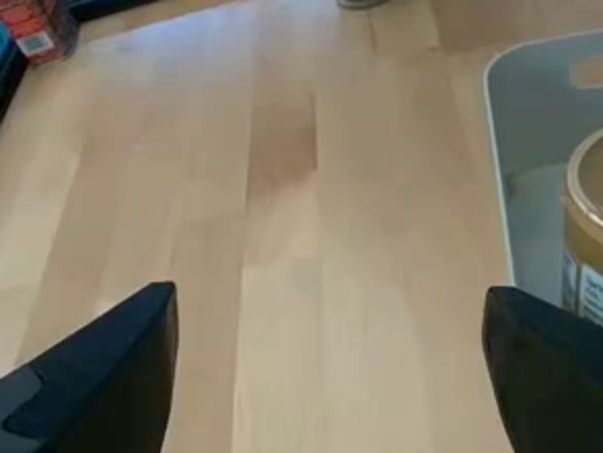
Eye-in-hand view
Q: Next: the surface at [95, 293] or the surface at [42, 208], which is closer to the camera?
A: The surface at [95, 293].
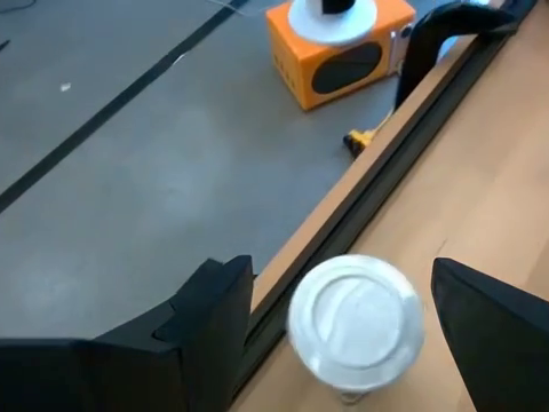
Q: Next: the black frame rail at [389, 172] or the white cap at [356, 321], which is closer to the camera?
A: The white cap.
